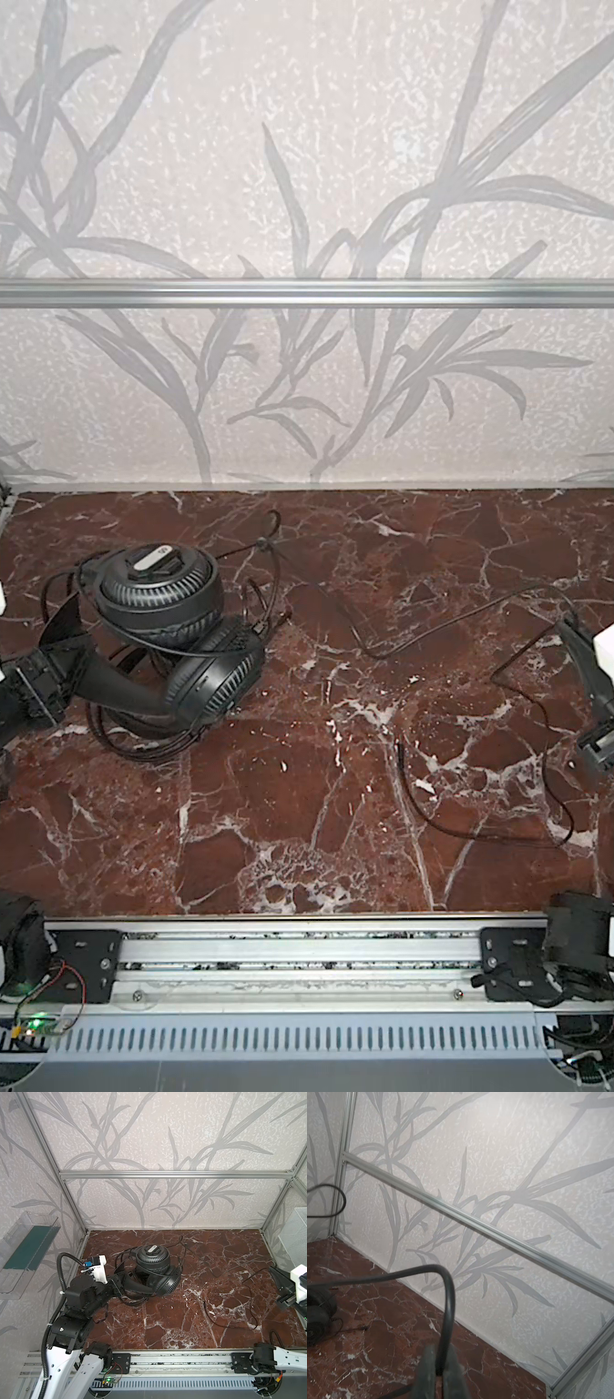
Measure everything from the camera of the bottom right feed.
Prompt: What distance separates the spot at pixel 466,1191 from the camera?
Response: 72.9 centimetres

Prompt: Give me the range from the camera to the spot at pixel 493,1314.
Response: 79.9 centimetres

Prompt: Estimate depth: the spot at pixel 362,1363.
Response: 50.6 centimetres

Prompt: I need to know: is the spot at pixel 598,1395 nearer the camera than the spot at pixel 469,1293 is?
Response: yes

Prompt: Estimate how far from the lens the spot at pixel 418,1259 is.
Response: 86.2 centimetres

